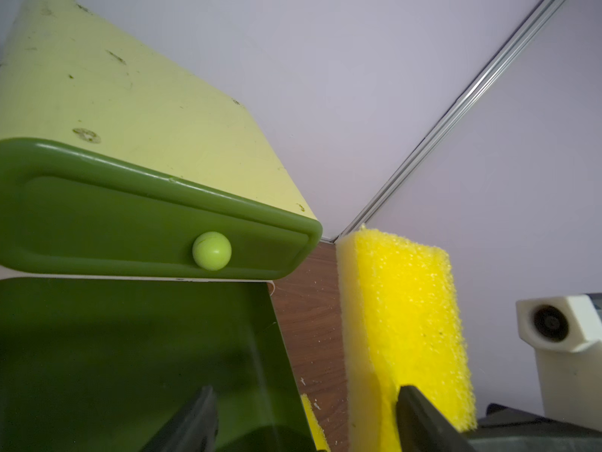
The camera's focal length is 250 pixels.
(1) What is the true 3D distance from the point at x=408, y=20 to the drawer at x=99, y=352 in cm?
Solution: 64.6 centimetres.
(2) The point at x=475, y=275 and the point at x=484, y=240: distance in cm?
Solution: 8.2 centimetres.
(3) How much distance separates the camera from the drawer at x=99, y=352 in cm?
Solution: 22.9 centimetres.
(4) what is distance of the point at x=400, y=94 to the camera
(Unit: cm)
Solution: 57.7 centimetres.
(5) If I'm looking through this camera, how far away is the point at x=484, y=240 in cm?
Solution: 60.3 centimetres.
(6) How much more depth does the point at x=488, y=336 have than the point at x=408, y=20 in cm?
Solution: 8.7 centimetres.
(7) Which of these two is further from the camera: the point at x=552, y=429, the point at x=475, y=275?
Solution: The point at x=475, y=275.
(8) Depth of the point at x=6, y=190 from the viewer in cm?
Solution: 10.2 centimetres.
